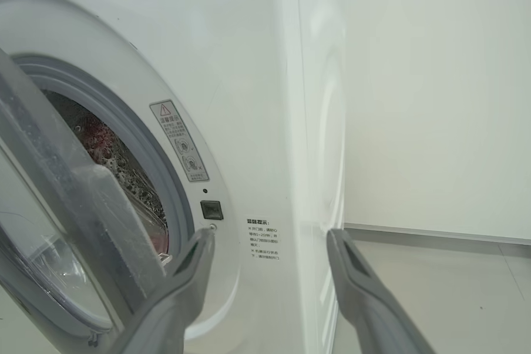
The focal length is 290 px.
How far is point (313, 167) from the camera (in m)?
0.273
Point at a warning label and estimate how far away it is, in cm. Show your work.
Position in the image: (164, 110)
Opposite edges: (160, 102), (201, 181)
Span in the image = √((201 − 160)² + (181 − 102)²) = 89 px
Actual span ≈ 7.3 cm
Depth = focal length × actual span / span in the image = 290 × 7.3 / 89 = 23.8 cm
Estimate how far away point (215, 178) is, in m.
0.256
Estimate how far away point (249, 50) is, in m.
0.198
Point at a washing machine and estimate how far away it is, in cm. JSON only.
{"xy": [185, 88], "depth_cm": 22.1}
